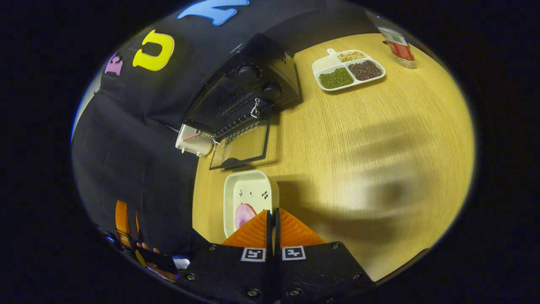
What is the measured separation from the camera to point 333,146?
0.200 meters

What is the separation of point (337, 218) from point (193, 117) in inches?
18.47

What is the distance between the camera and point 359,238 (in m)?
0.121

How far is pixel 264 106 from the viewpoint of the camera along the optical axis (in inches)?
11.23

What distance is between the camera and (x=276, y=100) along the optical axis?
0.880 feet

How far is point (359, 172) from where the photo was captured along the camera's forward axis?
6.31 inches

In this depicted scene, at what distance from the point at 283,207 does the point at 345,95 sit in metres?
0.265

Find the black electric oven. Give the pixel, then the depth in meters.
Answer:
[253, 90], 0.242 meters

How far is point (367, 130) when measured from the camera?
6.46 inches

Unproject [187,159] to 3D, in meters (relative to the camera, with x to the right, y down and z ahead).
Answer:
(-0.790, 0.046, 1.086)

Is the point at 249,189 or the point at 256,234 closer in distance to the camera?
the point at 256,234

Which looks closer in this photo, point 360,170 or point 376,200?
point 376,200

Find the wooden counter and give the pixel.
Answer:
[358,160]

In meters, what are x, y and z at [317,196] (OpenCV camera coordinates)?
(0.072, 0.074, 0.194)

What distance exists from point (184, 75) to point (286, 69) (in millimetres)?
632

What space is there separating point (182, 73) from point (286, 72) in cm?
64.8

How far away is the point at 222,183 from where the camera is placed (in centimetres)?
39.7

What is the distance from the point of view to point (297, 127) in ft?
0.872

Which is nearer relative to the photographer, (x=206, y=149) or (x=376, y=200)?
(x=376, y=200)
